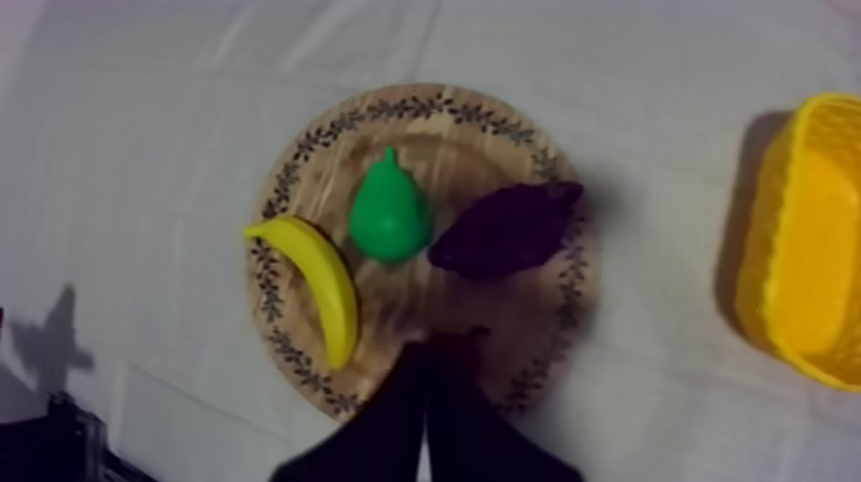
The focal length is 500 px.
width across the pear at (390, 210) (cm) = 6.5
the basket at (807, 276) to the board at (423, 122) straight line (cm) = 38.0
